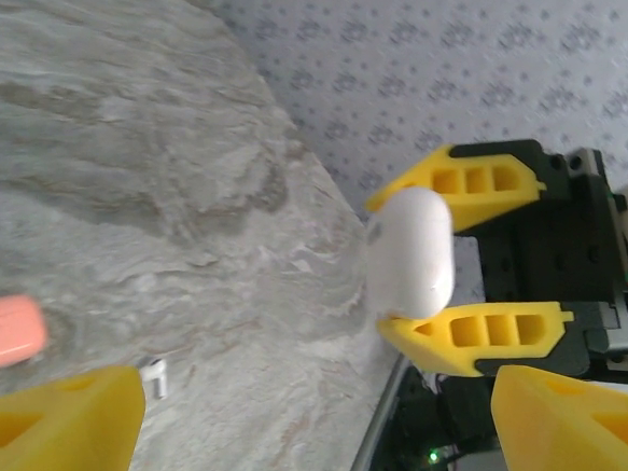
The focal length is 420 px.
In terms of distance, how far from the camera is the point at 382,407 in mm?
551

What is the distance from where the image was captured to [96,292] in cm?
34.4

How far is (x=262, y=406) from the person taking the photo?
0.413 meters

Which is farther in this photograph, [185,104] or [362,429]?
[185,104]

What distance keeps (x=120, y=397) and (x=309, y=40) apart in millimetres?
787

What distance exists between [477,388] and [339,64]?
1.888ft

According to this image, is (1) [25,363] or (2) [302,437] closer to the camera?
(1) [25,363]

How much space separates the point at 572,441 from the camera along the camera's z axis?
66 mm

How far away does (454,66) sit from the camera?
2.258 ft

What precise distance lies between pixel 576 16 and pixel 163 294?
2.215ft

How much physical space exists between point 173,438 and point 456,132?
2.044 feet

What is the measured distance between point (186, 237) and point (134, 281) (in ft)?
0.276

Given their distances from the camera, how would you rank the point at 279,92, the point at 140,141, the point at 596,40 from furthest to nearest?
1. the point at 279,92
2. the point at 596,40
3. the point at 140,141

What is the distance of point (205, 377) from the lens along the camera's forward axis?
1.250ft

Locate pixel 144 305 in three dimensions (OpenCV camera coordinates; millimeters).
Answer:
(-149, 62, 371)

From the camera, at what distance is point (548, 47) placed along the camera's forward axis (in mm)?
630

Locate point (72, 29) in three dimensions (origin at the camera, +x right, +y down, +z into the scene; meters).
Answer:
(-0.270, -0.231, 0.464)

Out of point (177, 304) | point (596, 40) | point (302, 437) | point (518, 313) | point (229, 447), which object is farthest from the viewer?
point (596, 40)

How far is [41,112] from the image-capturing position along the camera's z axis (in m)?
0.384

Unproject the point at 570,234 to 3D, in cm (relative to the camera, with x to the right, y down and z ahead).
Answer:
(10.6, 0.0, 17.4)

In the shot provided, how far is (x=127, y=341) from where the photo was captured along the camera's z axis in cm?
34.4

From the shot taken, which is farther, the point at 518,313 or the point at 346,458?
the point at 346,458

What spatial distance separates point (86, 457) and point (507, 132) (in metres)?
0.742
